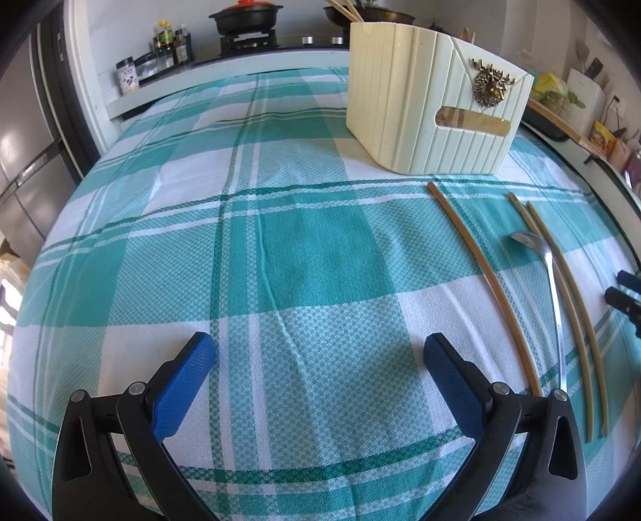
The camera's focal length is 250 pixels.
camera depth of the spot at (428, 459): 7.5 centimeters
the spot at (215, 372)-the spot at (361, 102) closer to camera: the spot at (215, 372)
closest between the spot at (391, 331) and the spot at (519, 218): the spot at (391, 331)
